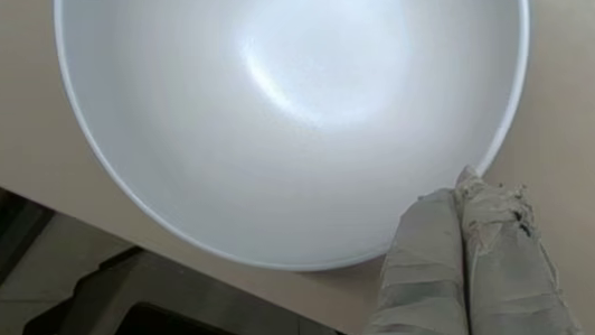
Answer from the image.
**Need depth of the point at (56, 288) from the camera.**
roughly 1.356 metres

**Is the point at (262, 231) or is the point at (63, 264) the farther one from the camera?**
the point at (63, 264)

**Find the real distance, not the image one, between the point at (229, 48) and the point at (321, 164).**
roughly 0.043 metres

**depth of the point at (229, 48)**
roughly 0.221 metres

**What's the spatial distance between the point at (586, 6) and the point at (56, 288)?**
roughly 1.274 metres

**Please report the distance between the lens and the point at (321, 164).**
roughly 0.212 metres

**What depth would a depth sensor at the camera report for the point at (290, 117)?**
roughly 0.220 metres

